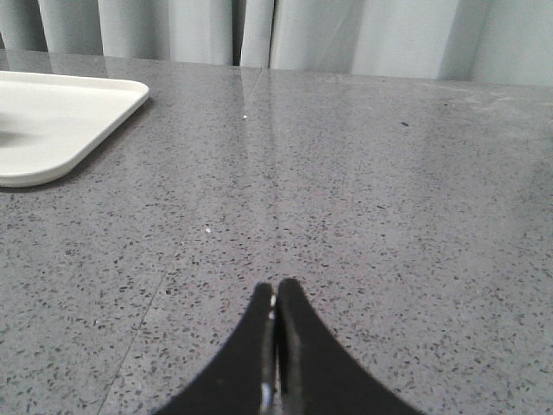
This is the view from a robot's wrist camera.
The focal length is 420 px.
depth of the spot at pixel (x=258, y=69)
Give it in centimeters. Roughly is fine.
59 centimeters

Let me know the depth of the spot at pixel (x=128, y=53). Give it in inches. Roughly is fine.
24 inches

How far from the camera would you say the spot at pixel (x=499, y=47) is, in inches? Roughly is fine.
23 inches

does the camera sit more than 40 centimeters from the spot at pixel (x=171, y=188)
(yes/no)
No

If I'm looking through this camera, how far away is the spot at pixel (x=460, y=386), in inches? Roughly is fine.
7 inches

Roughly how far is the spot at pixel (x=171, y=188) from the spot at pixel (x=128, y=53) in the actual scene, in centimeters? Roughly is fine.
40 centimeters

